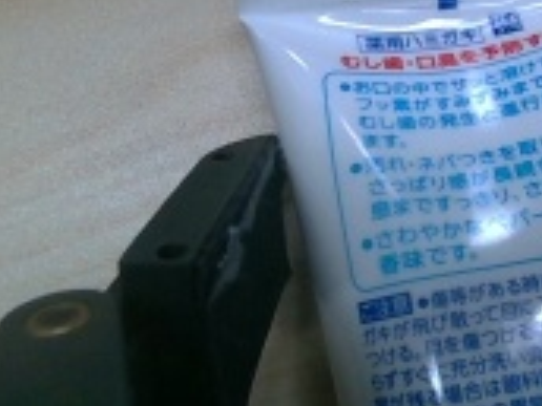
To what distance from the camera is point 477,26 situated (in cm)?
9.8

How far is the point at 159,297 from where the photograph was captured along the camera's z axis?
6.8 centimetres

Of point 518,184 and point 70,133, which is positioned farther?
point 70,133

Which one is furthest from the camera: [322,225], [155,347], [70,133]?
[70,133]

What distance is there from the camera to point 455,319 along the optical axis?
3.19 inches

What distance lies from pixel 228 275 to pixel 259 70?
0.043m

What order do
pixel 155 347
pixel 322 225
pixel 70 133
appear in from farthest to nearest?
pixel 70 133
pixel 322 225
pixel 155 347

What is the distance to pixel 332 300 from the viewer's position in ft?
0.297

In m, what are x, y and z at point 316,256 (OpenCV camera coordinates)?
(0.006, 0.007, 0.091)

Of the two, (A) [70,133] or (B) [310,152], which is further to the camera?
(A) [70,133]

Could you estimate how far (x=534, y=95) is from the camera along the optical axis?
91 mm

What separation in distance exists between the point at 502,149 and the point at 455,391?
32mm

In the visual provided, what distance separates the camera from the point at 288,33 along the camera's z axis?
0.336 ft

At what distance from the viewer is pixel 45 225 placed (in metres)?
0.116

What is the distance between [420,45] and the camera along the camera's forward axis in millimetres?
99

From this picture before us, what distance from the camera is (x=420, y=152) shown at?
91 mm

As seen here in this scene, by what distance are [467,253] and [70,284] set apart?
63mm

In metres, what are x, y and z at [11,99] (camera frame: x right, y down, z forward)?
(-0.041, -0.017, 0.118)

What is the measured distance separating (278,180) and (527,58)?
41 millimetres

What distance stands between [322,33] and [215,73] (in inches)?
0.82

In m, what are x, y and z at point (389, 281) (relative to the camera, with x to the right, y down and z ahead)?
(0.015, 0.010, 0.085)

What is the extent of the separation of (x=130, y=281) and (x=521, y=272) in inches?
1.78
